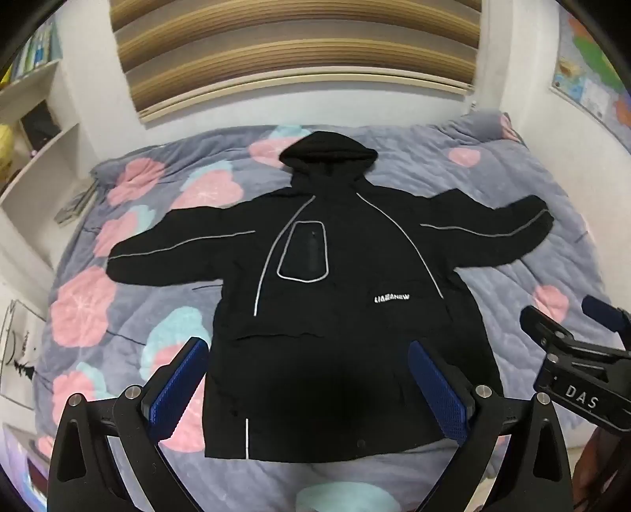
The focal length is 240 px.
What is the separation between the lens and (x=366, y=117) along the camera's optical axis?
32.17 inches

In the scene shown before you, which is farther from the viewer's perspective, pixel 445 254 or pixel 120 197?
pixel 120 197

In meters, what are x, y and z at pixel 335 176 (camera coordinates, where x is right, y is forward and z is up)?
(0.063, 0.647, 0.257)

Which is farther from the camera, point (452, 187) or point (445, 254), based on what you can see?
point (452, 187)

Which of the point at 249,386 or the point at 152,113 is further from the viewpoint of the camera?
the point at 152,113

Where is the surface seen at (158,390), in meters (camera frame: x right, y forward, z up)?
(-0.056, 0.068, -0.045)

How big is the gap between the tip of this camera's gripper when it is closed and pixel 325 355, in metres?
0.27

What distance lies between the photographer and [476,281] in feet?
1.51

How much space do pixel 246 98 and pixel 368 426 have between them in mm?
1003

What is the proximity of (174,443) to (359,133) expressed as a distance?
103.0 cm

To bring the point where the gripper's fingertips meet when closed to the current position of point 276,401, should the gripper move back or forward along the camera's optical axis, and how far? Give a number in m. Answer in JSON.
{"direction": "forward", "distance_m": 0.202}

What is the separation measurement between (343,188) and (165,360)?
0.59 meters

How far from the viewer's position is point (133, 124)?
650 millimetres

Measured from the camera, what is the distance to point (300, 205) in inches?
23.27

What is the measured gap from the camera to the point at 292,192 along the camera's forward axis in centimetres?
60.5

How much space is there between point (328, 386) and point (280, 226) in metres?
0.36

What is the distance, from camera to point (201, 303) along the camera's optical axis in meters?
0.47

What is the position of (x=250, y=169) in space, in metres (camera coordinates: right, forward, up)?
(-0.198, 0.717, 0.318)

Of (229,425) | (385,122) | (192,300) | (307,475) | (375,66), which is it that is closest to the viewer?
(307,475)

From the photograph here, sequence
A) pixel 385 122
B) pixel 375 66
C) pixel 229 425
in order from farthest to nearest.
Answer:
pixel 385 122
pixel 375 66
pixel 229 425

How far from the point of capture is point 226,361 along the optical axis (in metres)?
0.38

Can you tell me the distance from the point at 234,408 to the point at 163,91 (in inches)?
38.77

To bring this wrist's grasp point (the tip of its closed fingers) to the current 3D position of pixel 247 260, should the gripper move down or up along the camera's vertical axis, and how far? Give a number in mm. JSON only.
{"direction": "up", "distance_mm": 50}

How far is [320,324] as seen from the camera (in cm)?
41.3

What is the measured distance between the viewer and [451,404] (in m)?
0.07

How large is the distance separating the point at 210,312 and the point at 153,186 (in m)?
0.61

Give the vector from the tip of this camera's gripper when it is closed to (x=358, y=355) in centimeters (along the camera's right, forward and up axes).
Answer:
(7.5, 24.3, -10.8)
